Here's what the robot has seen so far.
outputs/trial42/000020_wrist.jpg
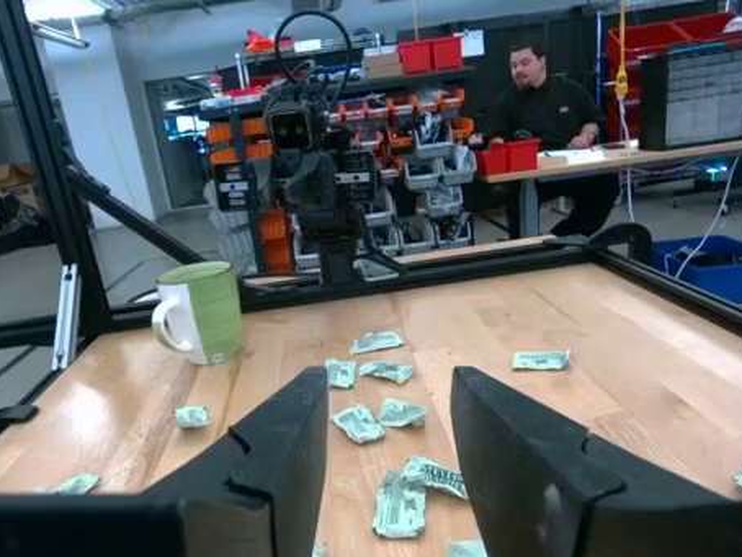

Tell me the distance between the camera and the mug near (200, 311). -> The depth is 56.9 cm.
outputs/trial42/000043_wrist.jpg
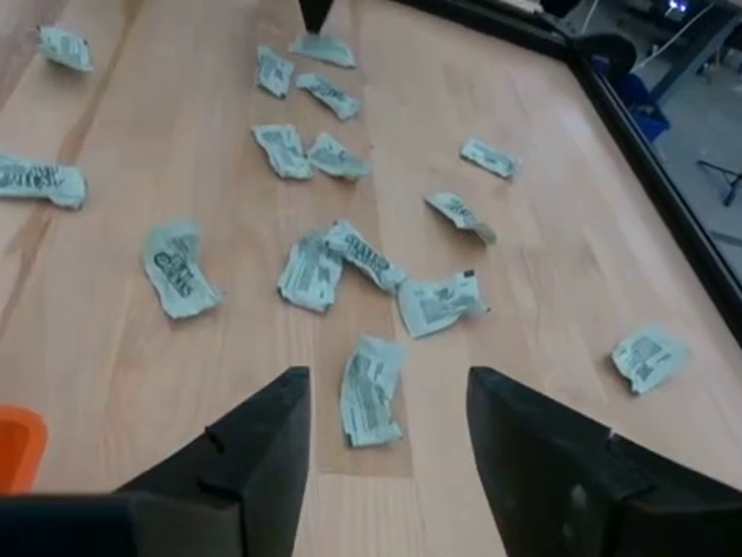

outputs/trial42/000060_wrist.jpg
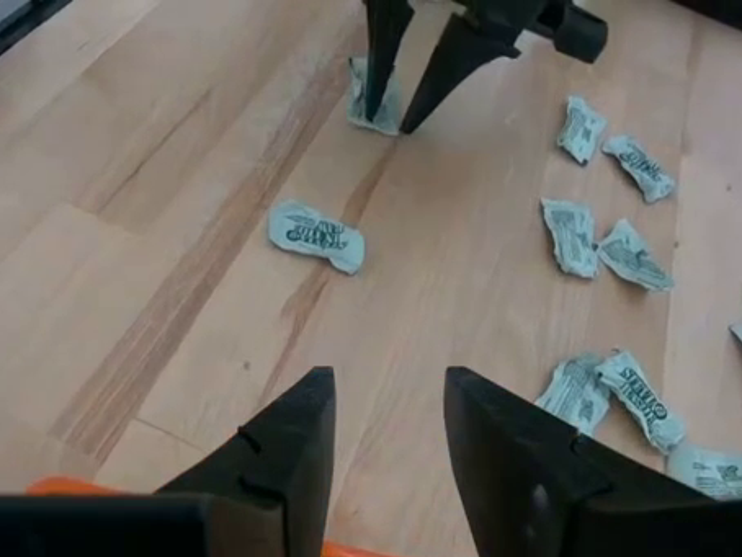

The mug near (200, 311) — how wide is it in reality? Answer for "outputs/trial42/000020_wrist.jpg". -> Approximately 9.8 cm.
